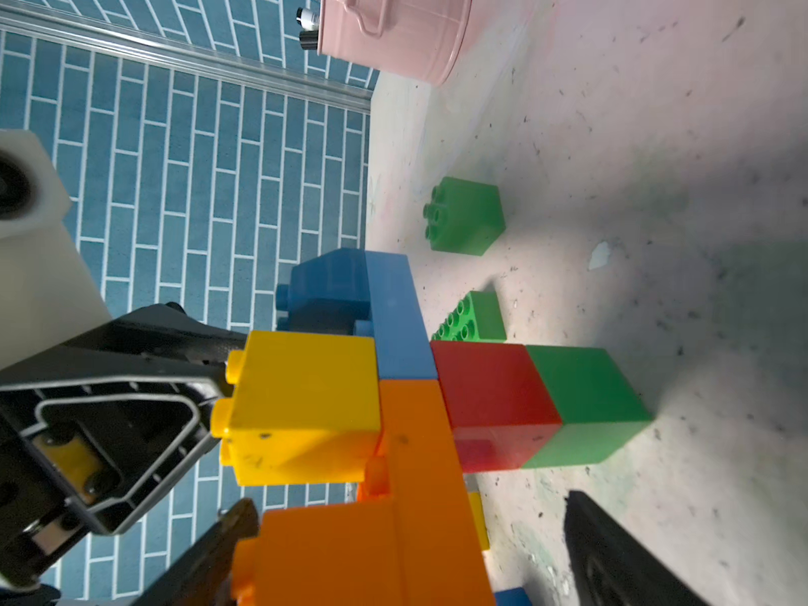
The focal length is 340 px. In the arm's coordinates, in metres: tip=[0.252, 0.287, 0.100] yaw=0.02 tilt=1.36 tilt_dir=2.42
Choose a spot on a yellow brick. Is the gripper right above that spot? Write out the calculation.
Yellow brick: pixel (306, 400)
Going straight down, the gripper lands at: (651, 492)
Offset right in the picture ≈ 0.004 m
Offset up in the picture ≈ 0.027 m
Picture right, in the arm's axes = (cos(yaw), sin(yaw)) = (cos(0.02), sin(0.02)) = (1.000, 0.020)
Picture up, in the arm's axes = (-sin(yaw), cos(yaw)) = (-0.020, 1.000)
Move = offset right × picture right + offset up × picture up = 0.004 × (1.000, 0.020) + 0.027 × (-0.020, 1.000) = (0.003, 0.027) m
Goal = tip + move = (0.252, 0.287) + (0.003, 0.027) = (0.255, 0.314) m
Length of the move = √(0.003² + 0.027²) = 0.027 m
Lined up (within 0.02 m)? 0.027 ≥ 0.02, so no
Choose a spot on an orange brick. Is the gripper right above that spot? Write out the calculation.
Orange brick: pixel (359, 556)
Going straight down, the gripper lands at: (651, 492)
Offset right in the picture ≈ 0.026 m (measured parallel to the ground, though from here the point appears left of the landing spot)
Offset up in the picture ≈ -0.001 m
Picture right, in the arm's axes = (cos(yaw), sin(yaw)) = (cos(0.02), sin(0.02)) = (1.000, 0.020)
Picture up, in the arm's axes = (-sin(yaw), cos(yaw)) = (-0.020, 1.000)
Move = offset right × picture right + offset up × picture up = 0.026 × (1.000, 0.020) + (-0.001) × (-0.020, 1.000) = (0.026, 0.000) m
Goal = tip + move = (0.252, 0.287) + (0.026, 0.000) = (0.278, 0.287) m
Length of the move = √(0.026² + 0.000²) = 0.026 m
Lined up (within 0.02 m)? 0.026 ≥ 0.02, so no
